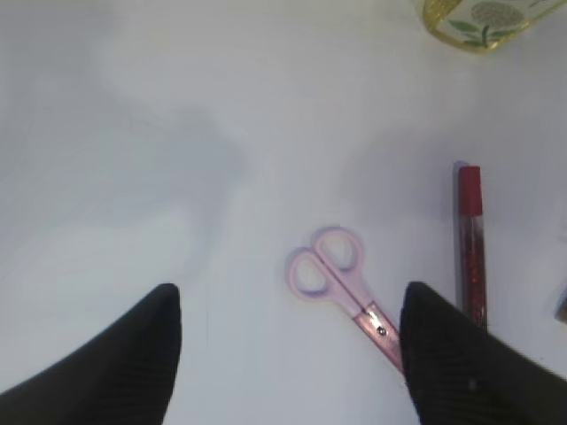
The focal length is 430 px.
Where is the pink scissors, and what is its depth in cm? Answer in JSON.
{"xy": [342, 283], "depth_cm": 27.8}
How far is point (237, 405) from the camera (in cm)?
26.7
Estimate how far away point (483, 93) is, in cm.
29.9
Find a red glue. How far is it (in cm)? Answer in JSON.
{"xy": [469, 248], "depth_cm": 28.0}
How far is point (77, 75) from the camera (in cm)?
26.8
